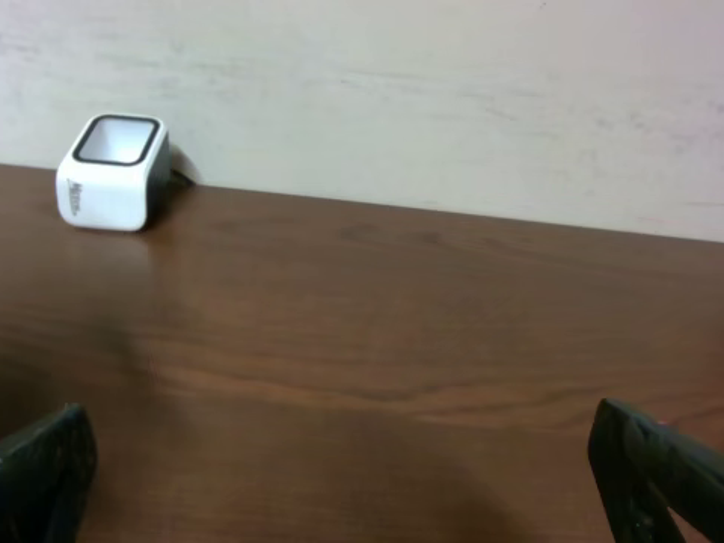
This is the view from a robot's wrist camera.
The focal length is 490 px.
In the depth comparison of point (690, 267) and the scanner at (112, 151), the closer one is the scanner at (112, 151).
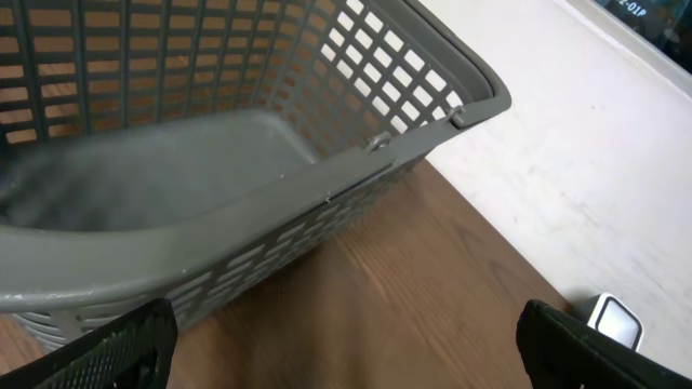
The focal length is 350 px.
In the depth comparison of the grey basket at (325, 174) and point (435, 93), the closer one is the grey basket at (325, 174).
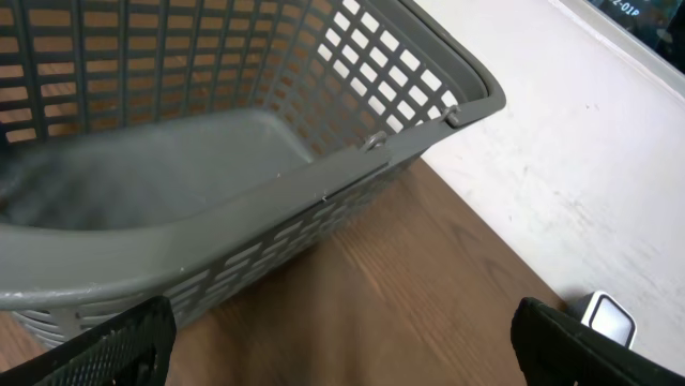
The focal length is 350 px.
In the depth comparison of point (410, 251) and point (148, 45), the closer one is point (148, 45).
